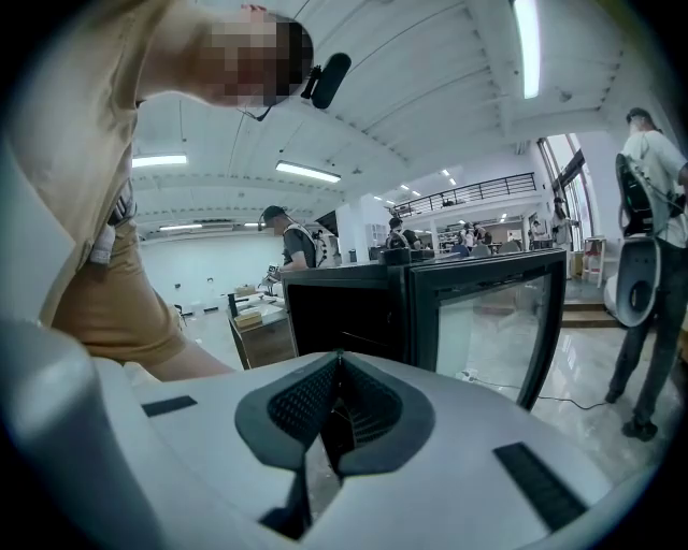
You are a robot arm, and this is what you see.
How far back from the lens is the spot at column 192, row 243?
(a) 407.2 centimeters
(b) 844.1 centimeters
(a) 407.2 centimeters

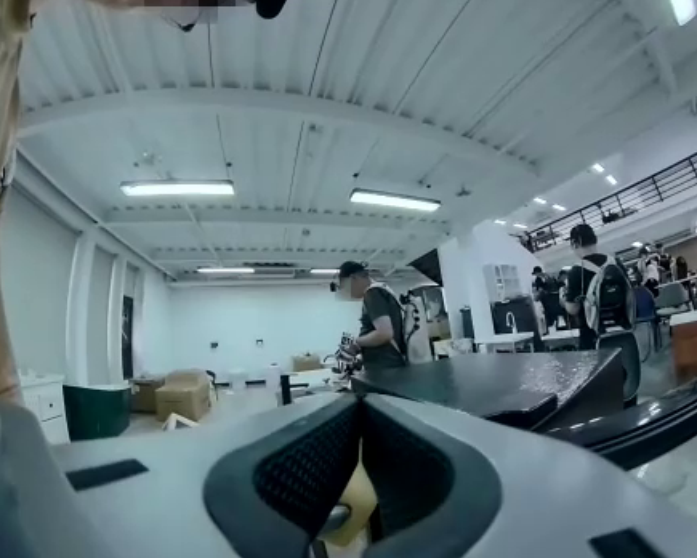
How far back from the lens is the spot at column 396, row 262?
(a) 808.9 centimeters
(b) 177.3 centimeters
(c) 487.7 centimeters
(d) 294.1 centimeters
(c) 487.7 centimeters

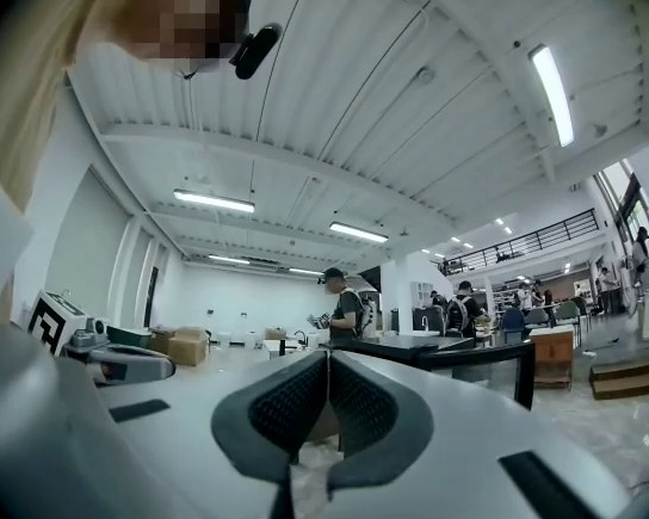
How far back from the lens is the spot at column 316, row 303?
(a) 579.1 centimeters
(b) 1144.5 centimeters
(a) 579.1 centimeters

